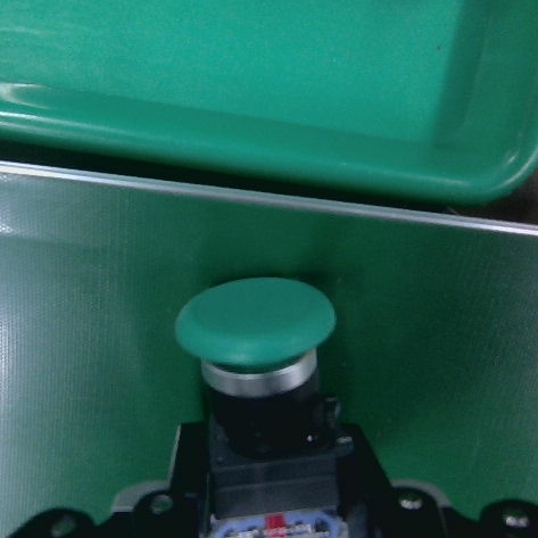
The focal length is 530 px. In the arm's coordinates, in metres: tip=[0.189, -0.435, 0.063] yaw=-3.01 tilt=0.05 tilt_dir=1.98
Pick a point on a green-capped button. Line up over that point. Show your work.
Green-capped button: pixel (251, 324)
Where the gripper would land: (268, 455)
Error right in the image ≈ -0.006 m
Error up in the image ≈ 0.048 m
Image right, in the arm's axes = (cos(yaw), sin(yaw)) = (cos(-3.01), sin(-3.01)) = (-0.991, -0.131)
Image up, in the arm's axes = (-sin(yaw), cos(yaw)) = (0.131, -0.991)
Move = error right × image right + error up × image up = -0.006 × (-0.991, -0.131) + 0.048 × (0.131, -0.991) = (0.012, -0.047) m
New position = tip + move = (0.189, -0.435) + (0.012, -0.047) = (0.201, -0.482) m
Length of the move = √(0.012² + (-0.047)²) = 0.049 m
Already lined up (within 0.02 m)? 0.049 ≥ 0.02, so no
